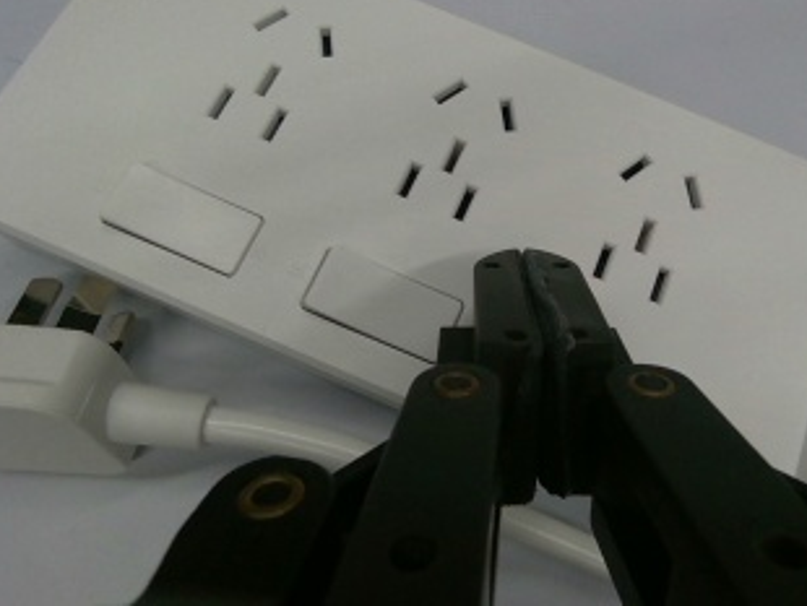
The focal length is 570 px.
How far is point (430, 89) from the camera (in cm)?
12.4
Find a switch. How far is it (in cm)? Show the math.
Location: (378, 300)
Edges: (369, 336), (397, 274)
Size in pixels = √((397 - 369)² + (336 - 274)²) = 68 px
Actual size ≈ 1.3 cm
Distance = focal length × actual size / size in pixels = 570 × 1.3 / 68 = 10.9 cm
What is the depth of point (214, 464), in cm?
12.4
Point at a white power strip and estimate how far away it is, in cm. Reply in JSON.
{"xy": [477, 152], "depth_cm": 12.1}
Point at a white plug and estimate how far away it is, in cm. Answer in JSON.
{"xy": [22, 383], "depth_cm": 9.2}
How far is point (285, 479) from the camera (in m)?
0.061
